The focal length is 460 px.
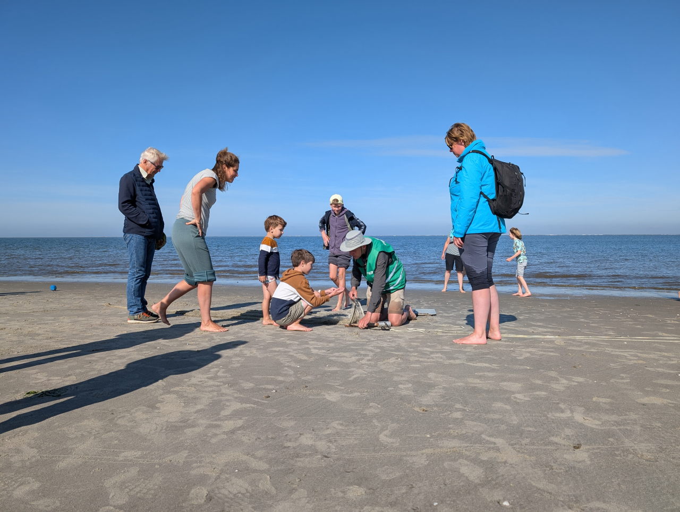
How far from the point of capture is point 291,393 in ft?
10.7

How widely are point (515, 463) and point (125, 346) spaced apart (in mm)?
3877

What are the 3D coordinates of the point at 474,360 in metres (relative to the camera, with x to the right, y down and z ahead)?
(1.22, 0.94, 4.16)

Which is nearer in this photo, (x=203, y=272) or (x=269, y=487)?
(x=269, y=487)

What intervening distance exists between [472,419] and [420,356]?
63.8 inches

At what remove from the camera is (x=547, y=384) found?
344 centimetres

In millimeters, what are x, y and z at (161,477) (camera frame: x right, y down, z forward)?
(-807, 1001, 2088)

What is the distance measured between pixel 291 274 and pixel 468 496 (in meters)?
4.28

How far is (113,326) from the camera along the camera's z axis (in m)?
5.79

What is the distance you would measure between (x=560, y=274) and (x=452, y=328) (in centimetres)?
1304

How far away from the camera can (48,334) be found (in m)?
5.20

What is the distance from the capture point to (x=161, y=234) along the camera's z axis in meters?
6.32

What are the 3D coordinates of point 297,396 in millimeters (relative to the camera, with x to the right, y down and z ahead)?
(-297, 974, 3203)

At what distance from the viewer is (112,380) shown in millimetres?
3508

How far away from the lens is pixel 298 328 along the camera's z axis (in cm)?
572

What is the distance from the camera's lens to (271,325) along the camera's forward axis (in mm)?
6168

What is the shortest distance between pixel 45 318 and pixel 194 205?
123 inches

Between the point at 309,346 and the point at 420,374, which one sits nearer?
the point at 420,374

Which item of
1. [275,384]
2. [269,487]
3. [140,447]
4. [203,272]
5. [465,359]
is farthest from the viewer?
[203,272]

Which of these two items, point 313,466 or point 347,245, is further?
point 347,245

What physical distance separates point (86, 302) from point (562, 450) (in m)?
8.65

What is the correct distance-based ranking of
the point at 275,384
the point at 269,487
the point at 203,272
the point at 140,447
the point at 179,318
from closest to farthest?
the point at 269,487 < the point at 140,447 < the point at 275,384 < the point at 203,272 < the point at 179,318

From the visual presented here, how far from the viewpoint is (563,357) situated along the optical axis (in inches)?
169
